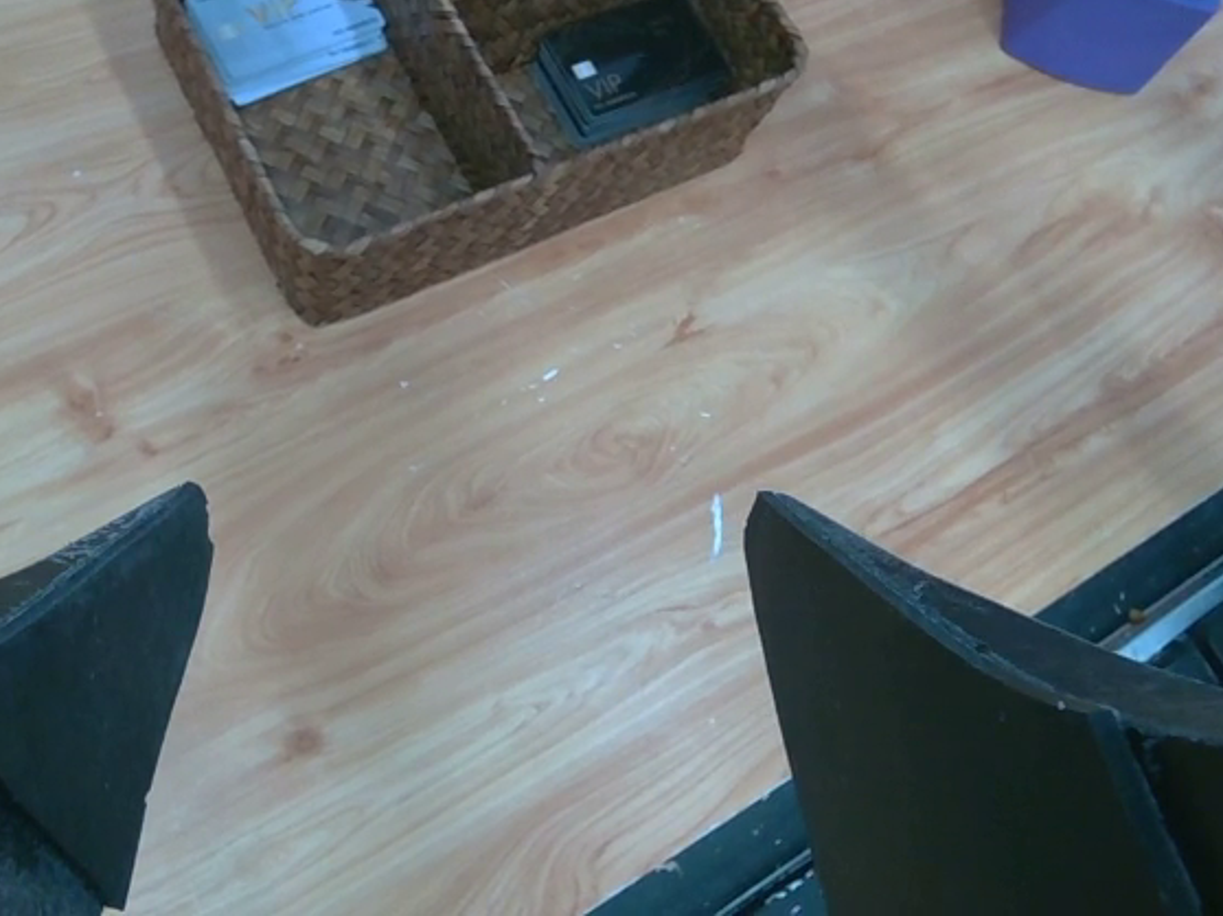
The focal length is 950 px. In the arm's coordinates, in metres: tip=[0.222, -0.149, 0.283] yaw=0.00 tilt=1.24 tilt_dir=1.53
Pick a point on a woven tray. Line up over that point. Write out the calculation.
Woven tray: pixel (408, 169)
Going straight down, the gripper lands at: (384, 657)
Gap right in the picture: about 0.000 m
Gap up in the picture: about 0.236 m
Picture right, in the arm's axes = (cos(yaw), sin(yaw)) = (cos(0.00), sin(0.00)) = (1.000, 0.000)
Picture up, in the arm's axes = (-sin(yaw), cos(yaw)) = (0.000, 1.000)
Move = gap right * picture right + gap up * picture up = 0.000 * (1.000, 0.000) + 0.236 * (0.000, 1.000) = (0.000, 0.236) m
Target = tip + move = (0.222, -0.149) + (0.000, 0.236) = (0.222, 0.087) m
Length of the move = sqrt(0.000^2 + 0.236^2) = 0.236 m
Lined up before moving (within 0.02 m)? 0.236 >= 0.02, so no
